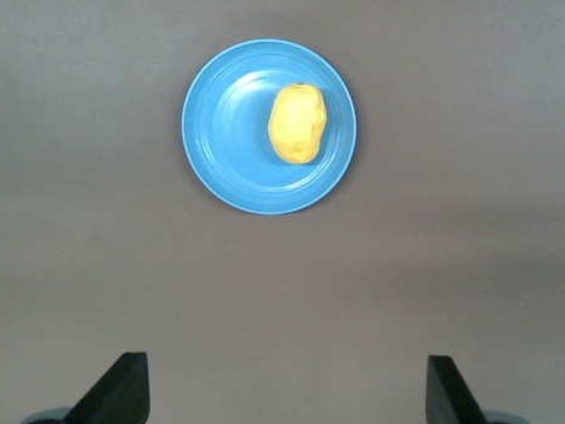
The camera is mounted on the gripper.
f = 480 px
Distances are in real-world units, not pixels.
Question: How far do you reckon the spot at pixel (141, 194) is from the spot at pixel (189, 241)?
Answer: 8.0 cm.

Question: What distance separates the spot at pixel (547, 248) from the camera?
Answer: 57.1 cm.

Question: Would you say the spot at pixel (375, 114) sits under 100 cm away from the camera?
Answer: Yep.

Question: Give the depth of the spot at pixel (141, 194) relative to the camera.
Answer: 59.1 cm.

